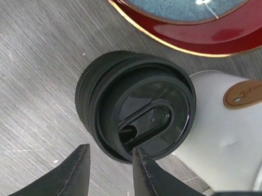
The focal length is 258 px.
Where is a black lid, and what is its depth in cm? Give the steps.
Location: (134, 104)
Opposite edges: (123, 162), (145, 54)
Size in the image = √((145 − 123)² + (162 − 54)²) = 110 px
Actual size ≈ 8.3 cm
Distance from the camera = focal length × actual size / size in the image = 258 × 8.3 / 110 = 19.5 cm
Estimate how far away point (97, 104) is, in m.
0.182
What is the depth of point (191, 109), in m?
0.196
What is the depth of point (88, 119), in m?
0.197
